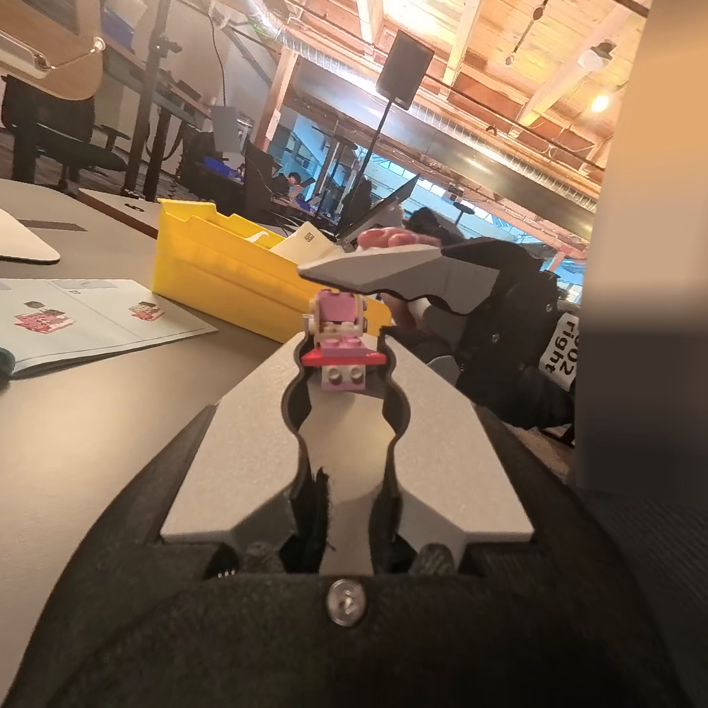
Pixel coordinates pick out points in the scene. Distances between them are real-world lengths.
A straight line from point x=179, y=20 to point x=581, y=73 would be 471 centimetres long.
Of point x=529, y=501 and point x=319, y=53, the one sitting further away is point x=319, y=53.
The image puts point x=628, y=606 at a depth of 5 centimetres.
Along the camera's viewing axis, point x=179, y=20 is 442 centimetres out.
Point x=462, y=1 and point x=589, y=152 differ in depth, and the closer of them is point x=462, y=1.
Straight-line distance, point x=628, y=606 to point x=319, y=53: 655 centimetres.
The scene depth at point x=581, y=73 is 364 centimetres.
